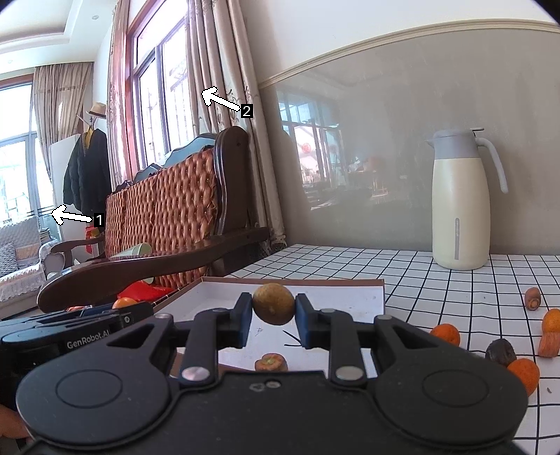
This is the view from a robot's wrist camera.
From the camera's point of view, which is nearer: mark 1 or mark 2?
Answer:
Mark 2
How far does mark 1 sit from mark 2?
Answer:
276 centimeters
